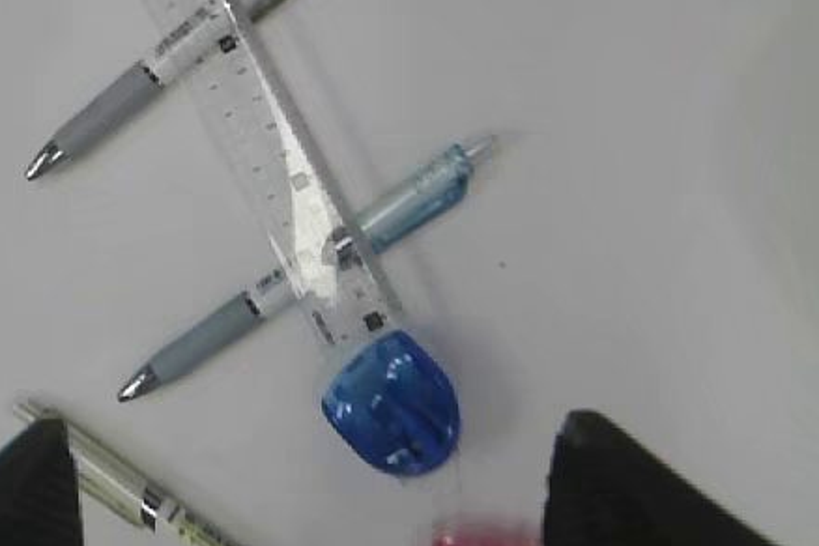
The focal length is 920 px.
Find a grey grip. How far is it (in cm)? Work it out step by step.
Pixel: (131, 88)
Endpoints: (63, 150), (148, 77)
Span in the image = sqrt((148 - 63)^2 + (150 - 77)^2) = 112 px
Real span: about 3.7 cm
Distance from the camera = focal length * real span / span in the image = 920 * 3.7 / 112 = 30.4 cm
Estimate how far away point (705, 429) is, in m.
0.29
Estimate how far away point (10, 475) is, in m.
0.10
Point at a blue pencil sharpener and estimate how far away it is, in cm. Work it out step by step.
Pixel: (393, 401)
Endpoints: (350, 361), (445, 457)
Span in the image = sqrt((445 - 350)^2 + (457 - 361)^2) = 135 px
Real span: about 4.1 cm
Distance from the camera = focal length * real span / span in the image = 920 * 4.1 / 135 = 27.9 cm
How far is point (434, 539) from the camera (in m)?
0.30
